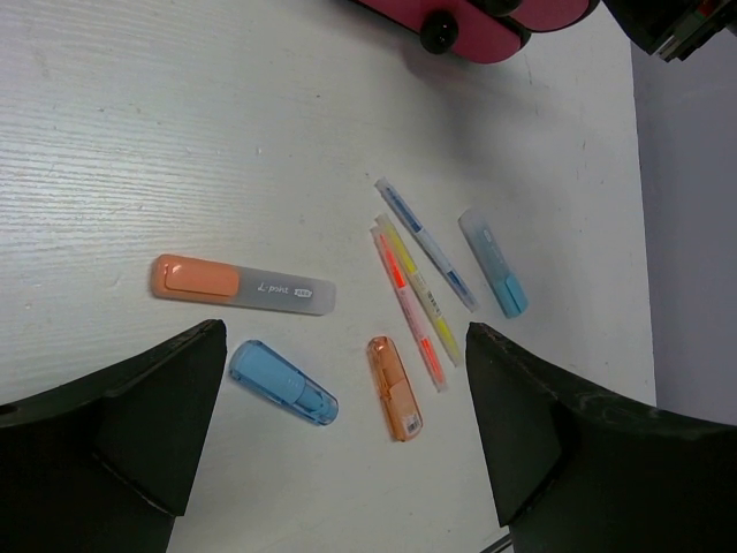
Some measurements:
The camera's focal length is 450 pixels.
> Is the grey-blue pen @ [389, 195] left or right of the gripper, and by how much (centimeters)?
Right by 2.8 centimeters
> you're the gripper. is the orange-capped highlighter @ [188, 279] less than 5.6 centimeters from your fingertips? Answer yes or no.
No
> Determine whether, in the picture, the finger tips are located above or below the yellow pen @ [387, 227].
Below
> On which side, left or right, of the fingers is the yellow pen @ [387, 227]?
Right
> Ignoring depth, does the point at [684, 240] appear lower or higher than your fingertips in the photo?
Higher
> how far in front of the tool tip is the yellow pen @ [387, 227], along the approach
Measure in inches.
6.9 inches
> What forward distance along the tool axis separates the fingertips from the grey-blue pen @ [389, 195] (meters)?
0.198 meters
